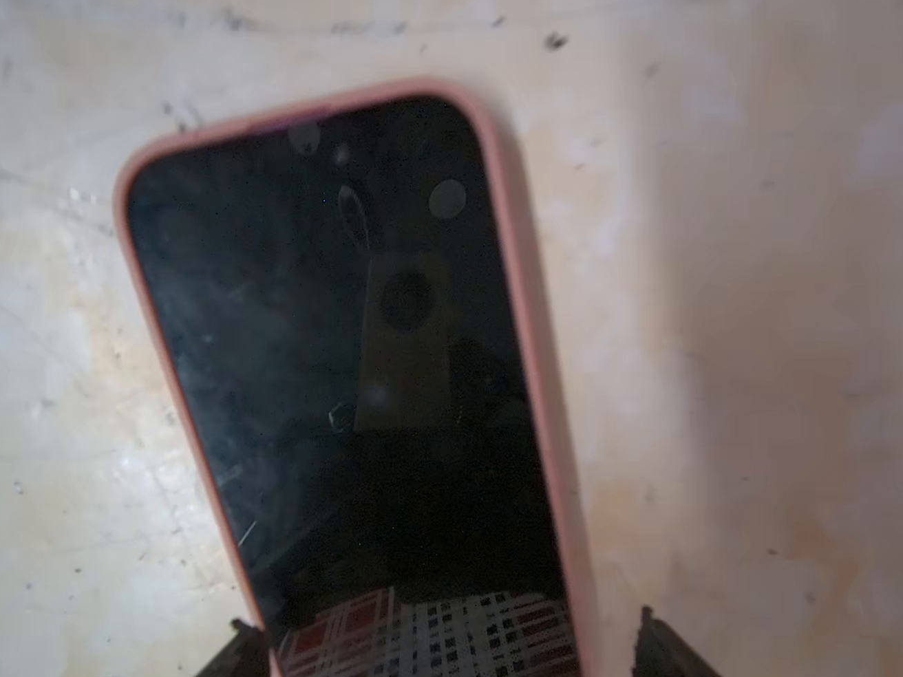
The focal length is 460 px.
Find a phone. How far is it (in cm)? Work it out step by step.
Location: (352, 356)
Opposite edges: (206, 488), (560, 396)
Span in pixels = √((560 − 206)² + (488 − 396)²) = 366 px
Physical span ≈ 8.5 cm
Depth = focal length × physical span ÷ span in pixels = 460 × 8.5 ÷ 366 = 10.7 cm
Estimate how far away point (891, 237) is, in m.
0.112
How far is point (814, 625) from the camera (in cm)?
13.1
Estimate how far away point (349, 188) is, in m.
0.094
